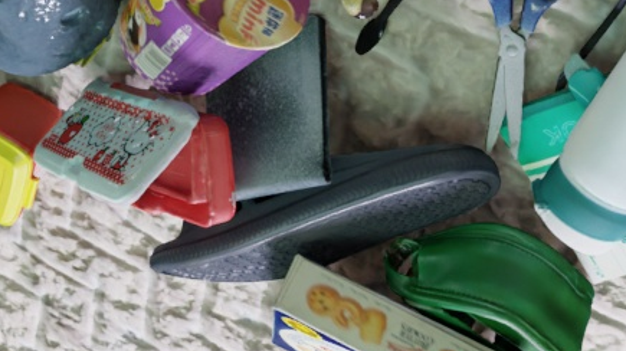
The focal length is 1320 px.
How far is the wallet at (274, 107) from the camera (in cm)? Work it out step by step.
Edge pixels: (309, 15), (312, 188)
Actual span ≈ 11.9 cm
Apparent span = √((312 − 309)² + (188 − 15)²) = 173 px
Depth = focal length × actual span ÷ apparent span = 1320 × 11.9 ÷ 173 = 90.8 cm
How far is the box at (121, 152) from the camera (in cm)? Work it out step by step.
Edge pixels: (34, 153), (235, 209)
Actual span ≈ 14.6 cm
Apparent span = √((235 − 34)² + (209 − 153)²) = 209 px
Depth = focal length × actual span ÷ apparent span = 1320 × 14.6 ÷ 209 = 92.2 cm
